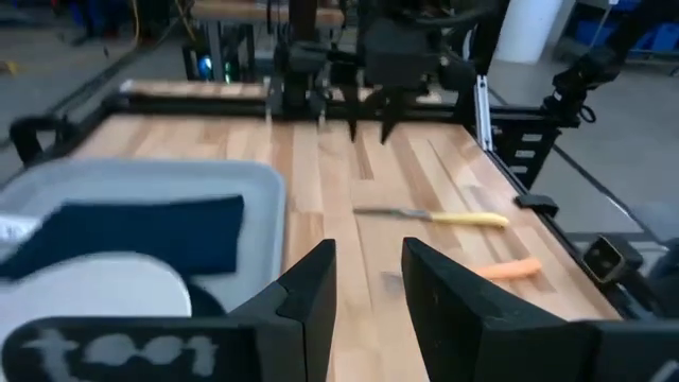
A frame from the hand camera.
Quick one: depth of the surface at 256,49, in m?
Roughly 3.00 metres from the viewpoint.
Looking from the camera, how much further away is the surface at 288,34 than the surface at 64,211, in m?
My estimate is 0.17 metres.
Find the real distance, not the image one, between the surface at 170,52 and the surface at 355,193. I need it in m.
It's about 3.81 metres.
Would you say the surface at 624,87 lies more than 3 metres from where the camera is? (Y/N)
Y
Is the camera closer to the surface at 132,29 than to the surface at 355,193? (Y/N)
N
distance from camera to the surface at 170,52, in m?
Around 3.54 metres.
